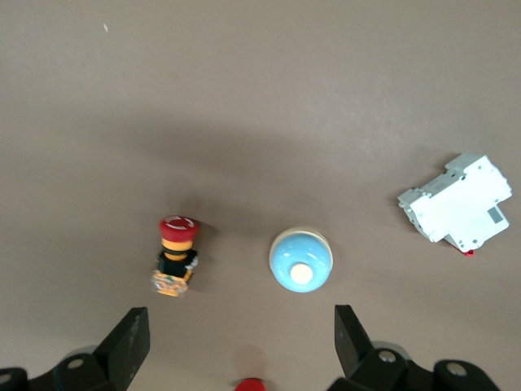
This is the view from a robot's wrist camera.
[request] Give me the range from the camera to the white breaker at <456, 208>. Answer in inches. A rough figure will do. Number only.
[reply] 11
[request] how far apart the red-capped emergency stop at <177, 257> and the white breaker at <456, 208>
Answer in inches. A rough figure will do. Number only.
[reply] 10
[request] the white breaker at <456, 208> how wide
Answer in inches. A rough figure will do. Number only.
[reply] 3
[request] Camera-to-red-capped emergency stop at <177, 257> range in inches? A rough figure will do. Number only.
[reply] 12
